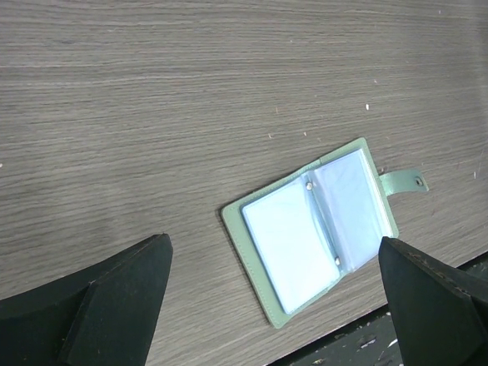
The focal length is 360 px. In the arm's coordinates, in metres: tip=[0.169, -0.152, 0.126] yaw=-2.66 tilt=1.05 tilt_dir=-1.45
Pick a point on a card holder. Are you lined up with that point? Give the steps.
Card holder: pixel (308, 225)
Spot straight below the gripper: (187, 238)
Offset right in the image: about 0.094 m
Offset up in the image: about 0.009 m
Image right, in the arm's axes = (cos(yaw), sin(yaw)) = (cos(-2.66), sin(-2.66)) = (-0.886, -0.463)
Image up, in the arm's axes = (-sin(yaw), cos(yaw)) = (0.463, -0.886)
Move = offset right * image right + offset up * image up = 0.094 * (-0.886, -0.463) + 0.009 * (0.463, -0.886) = (-0.079, -0.051) m
New position = tip + move = (0.169, -0.152) + (-0.079, -0.051) = (0.090, -0.203) m
Distance to move = sqrt((-0.079)^2 + (-0.051)^2) = 0.094 m
Lined up (within 0.02 m)? 0.094 >= 0.02, so no
